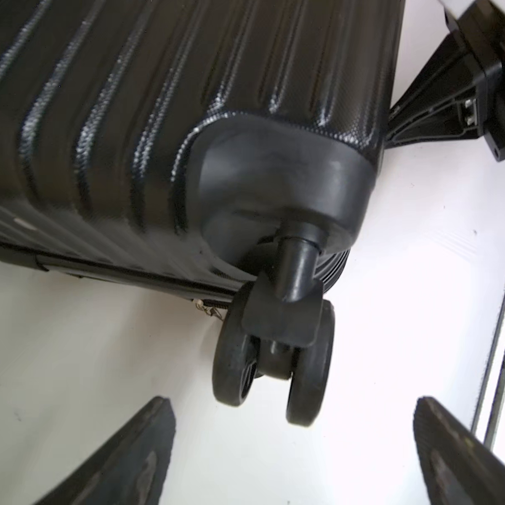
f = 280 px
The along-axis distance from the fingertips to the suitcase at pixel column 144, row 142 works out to 4.0 cm.
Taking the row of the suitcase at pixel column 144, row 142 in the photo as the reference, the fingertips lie below it.
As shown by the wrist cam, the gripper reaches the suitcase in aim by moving up.
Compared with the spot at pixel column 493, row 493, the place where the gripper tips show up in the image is higher.
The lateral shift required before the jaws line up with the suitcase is 5.1 cm left.
